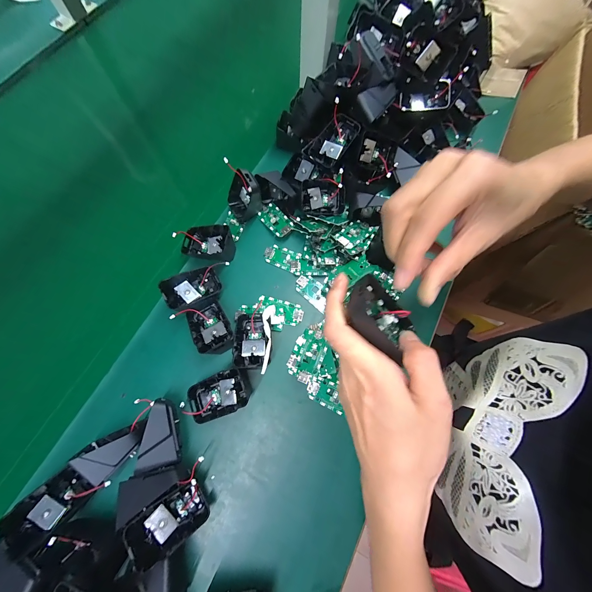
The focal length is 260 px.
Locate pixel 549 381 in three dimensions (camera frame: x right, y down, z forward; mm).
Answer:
(193, 65, 195)

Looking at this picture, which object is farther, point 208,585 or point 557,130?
point 557,130

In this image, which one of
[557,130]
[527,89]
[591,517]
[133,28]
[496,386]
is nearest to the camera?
[591,517]

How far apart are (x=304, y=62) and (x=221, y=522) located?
0.614 m

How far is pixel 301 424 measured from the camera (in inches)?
12.01

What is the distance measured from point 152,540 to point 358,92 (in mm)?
571

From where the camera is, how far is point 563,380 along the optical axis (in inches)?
7.41

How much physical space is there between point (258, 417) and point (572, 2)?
32.93 inches

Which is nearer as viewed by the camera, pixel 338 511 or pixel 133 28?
pixel 338 511

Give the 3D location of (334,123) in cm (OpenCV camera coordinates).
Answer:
(5.3, -23.7, 35.1)

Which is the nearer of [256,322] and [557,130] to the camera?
[256,322]

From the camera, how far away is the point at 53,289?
1.328 feet

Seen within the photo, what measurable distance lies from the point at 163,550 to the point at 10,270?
433mm

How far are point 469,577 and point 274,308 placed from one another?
0.283 m

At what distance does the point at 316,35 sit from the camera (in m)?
0.353

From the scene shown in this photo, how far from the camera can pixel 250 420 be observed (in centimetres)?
30.8

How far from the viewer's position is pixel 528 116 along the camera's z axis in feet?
1.440

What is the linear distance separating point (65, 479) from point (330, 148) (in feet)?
1.663

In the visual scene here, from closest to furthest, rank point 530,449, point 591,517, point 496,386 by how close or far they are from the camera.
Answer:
point 591,517
point 530,449
point 496,386

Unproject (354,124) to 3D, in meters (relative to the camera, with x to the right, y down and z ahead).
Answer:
(0.079, -0.235, 0.349)

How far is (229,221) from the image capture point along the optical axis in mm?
385

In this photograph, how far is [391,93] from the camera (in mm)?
365

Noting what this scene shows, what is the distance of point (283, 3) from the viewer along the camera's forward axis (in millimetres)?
715
